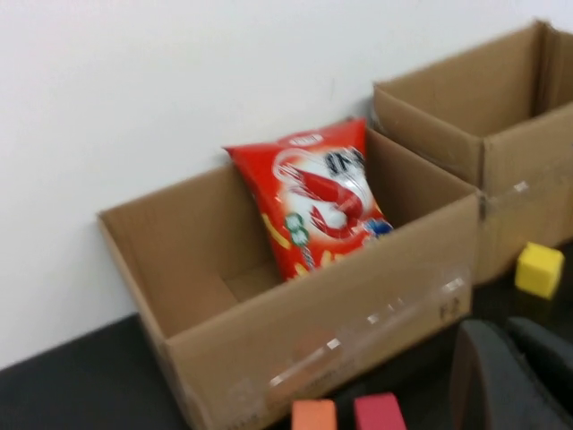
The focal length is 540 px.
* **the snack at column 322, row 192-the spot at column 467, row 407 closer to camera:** The spot at column 467, row 407.
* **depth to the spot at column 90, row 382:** 553 mm.
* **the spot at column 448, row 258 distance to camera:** 499 mm.
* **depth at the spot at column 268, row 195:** 550 mm.
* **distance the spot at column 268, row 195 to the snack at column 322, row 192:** 56 mm.
